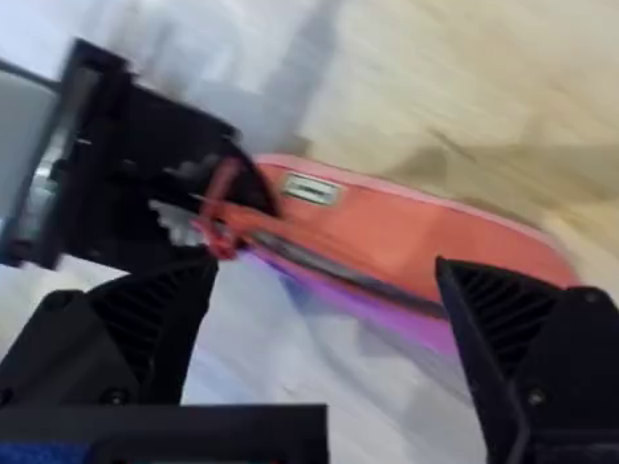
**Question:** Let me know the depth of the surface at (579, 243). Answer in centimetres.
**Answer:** 30.6 centimetres

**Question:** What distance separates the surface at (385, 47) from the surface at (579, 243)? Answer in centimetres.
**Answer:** 17.9 centimetres

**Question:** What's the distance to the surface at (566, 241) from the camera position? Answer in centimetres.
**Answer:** 30.7 centimetres

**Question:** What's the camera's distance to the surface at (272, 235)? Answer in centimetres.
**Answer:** 25.7 centimetres

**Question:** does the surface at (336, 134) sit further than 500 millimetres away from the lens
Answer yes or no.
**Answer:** no

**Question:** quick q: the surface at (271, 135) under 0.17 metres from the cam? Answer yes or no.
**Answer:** no

